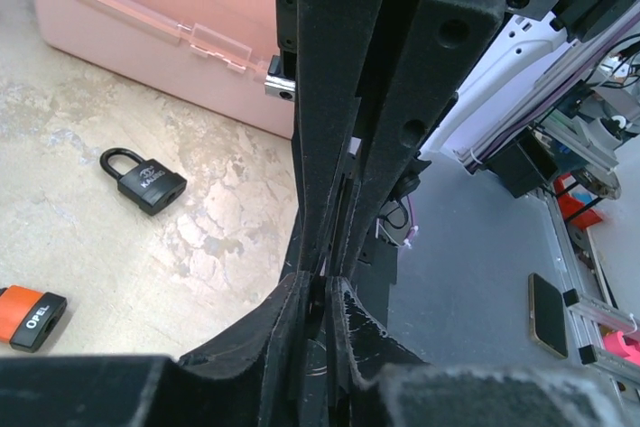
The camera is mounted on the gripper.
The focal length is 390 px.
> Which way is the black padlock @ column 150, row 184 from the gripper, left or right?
Left.
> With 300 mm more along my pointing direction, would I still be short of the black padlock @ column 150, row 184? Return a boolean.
False
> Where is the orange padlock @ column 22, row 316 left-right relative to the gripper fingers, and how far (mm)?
241 mm left.
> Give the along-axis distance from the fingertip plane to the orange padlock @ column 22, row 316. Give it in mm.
65 mm.
